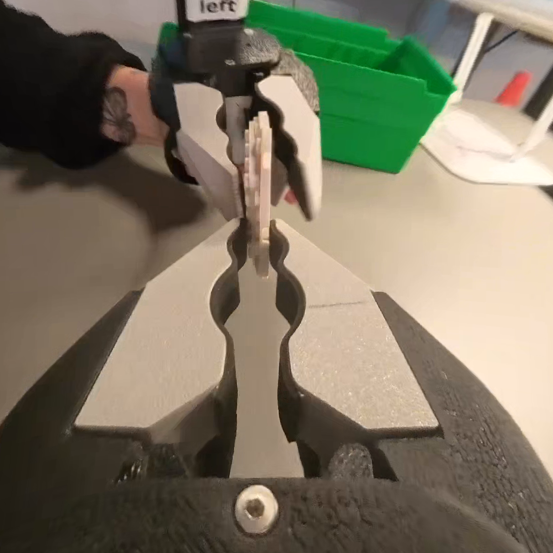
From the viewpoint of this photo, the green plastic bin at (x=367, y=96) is 34.7 centimetres away.
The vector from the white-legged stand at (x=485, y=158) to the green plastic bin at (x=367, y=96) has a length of 24.3 centimetres.
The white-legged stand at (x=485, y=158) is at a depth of 49.6 centimetres.
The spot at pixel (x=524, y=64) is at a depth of 251.3 centimetres.
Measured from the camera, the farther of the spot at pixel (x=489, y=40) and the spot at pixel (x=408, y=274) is the spot at pixel (x=489, y=40).
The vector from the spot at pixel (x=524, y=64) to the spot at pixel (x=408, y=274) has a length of 308.6 centimetres.
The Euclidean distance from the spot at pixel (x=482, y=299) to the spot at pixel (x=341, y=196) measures 15.1 centimetres.
